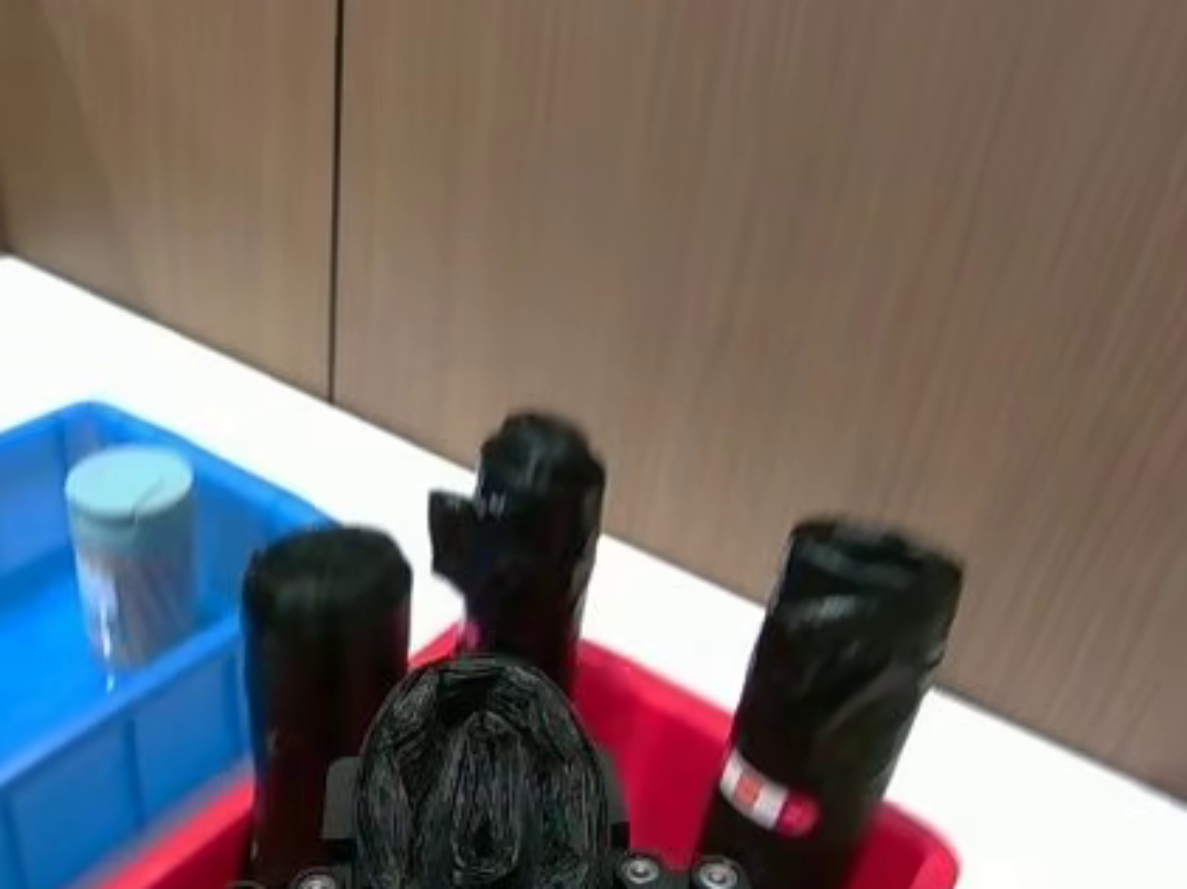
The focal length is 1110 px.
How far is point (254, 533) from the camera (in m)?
0.464
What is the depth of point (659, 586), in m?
0.548
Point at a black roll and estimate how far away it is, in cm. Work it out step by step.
Position in the image: (853, 637)
Endpoints: (735, 720), (893, 770)
Apparent size = sqrt((893 - 735)^2 + (770 - 720)^2) = 166 px
True size ≈ 4.3 cm
Distance from the camera = focal length * true size / apparent size = 1110 * 4.3 / 166 = 28.8 cm
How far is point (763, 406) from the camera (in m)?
0.497
